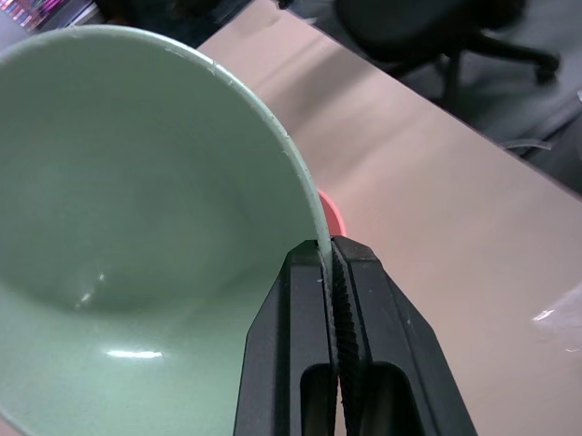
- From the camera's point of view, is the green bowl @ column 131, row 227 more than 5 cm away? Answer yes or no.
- yes
